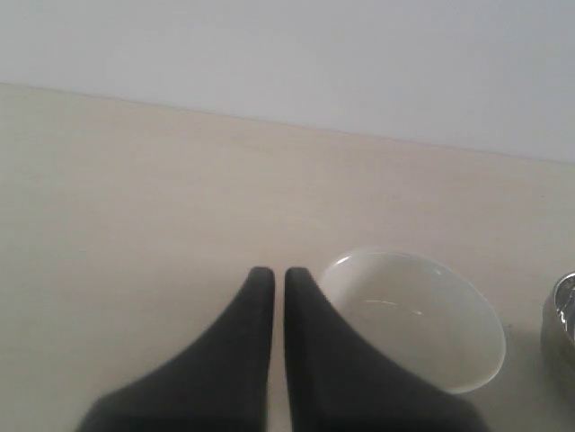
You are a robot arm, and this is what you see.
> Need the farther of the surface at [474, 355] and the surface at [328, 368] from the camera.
surface at [474, 355]
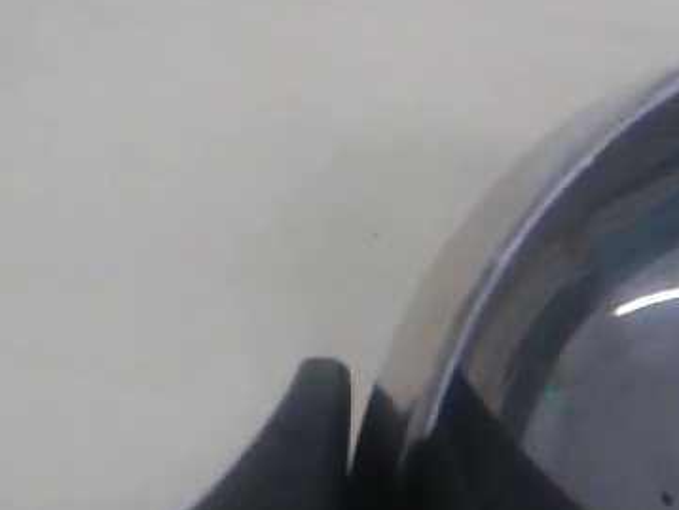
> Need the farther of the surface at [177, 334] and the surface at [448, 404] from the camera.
surface at [177, 334]
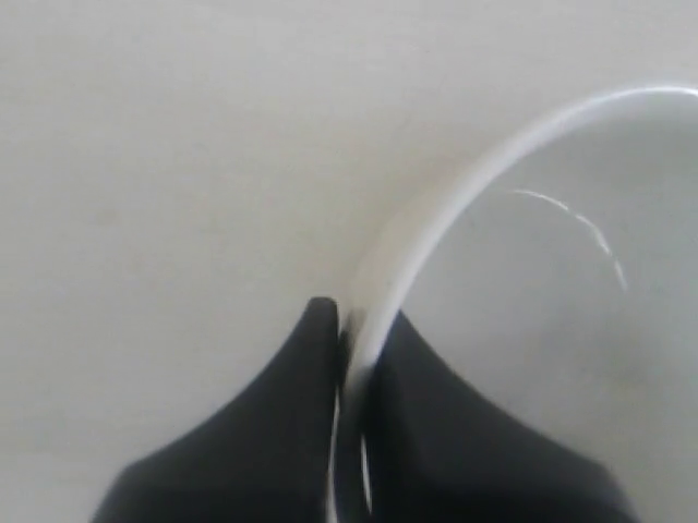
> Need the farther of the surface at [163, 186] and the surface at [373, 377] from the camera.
surface at [163, 186]
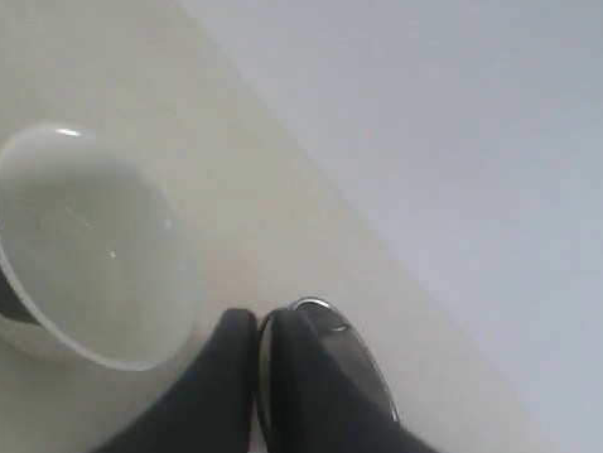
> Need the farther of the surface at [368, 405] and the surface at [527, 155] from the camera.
surface at [527, 155]
